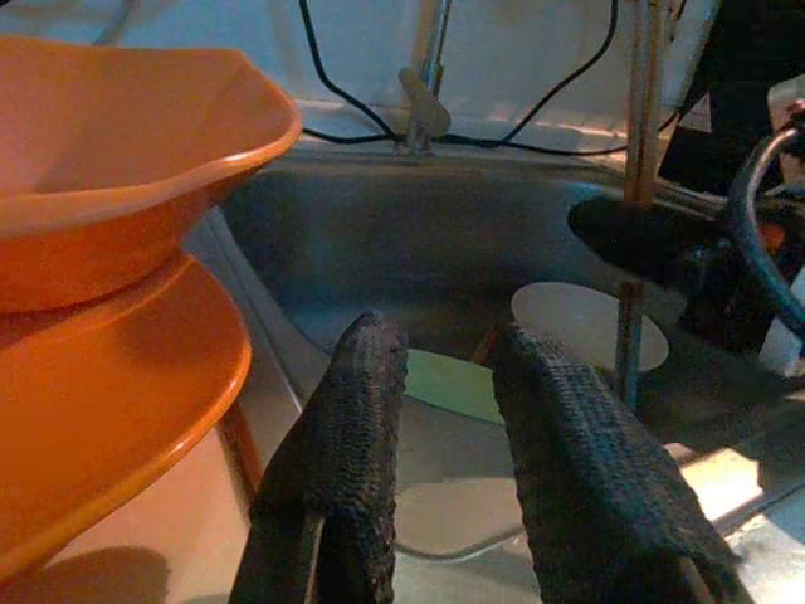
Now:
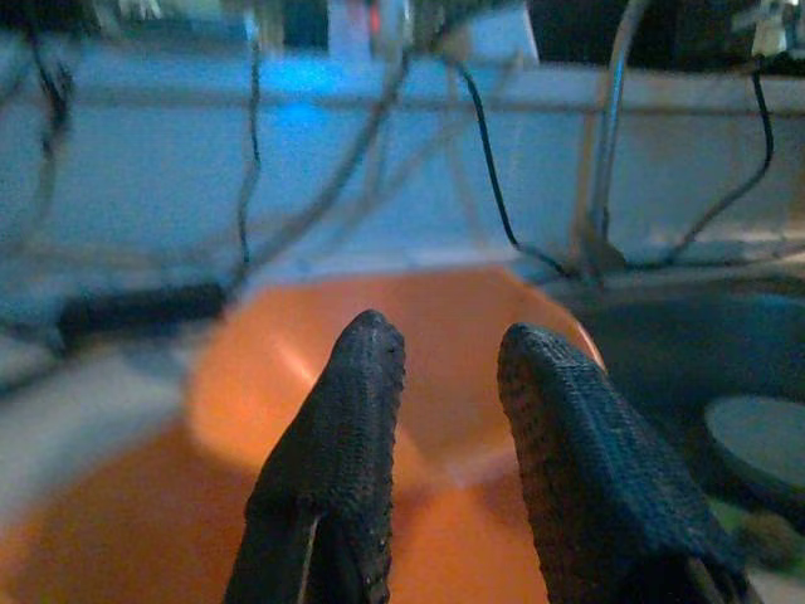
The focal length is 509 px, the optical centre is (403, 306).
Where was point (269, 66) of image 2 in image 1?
out of view
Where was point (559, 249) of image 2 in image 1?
[384, 103]
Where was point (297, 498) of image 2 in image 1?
on the gripper
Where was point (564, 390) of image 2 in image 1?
on the gripper
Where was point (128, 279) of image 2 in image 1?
out of view
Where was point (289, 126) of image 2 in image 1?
out of view
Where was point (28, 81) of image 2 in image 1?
out of view
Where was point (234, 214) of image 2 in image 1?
out of view
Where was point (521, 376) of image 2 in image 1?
on the gripper
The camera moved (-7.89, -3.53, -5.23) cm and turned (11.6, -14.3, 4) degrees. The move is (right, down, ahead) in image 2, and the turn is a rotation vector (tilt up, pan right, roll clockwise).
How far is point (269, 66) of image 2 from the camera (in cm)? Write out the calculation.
Match in image 1: out of view, so can't triangulate
Depth by eye ≈ 45.8 cm
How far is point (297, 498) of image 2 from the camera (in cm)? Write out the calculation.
Match in image 1: it moves with the camera, so can't triangulate
Depth by eye ≈ 5.9 cm
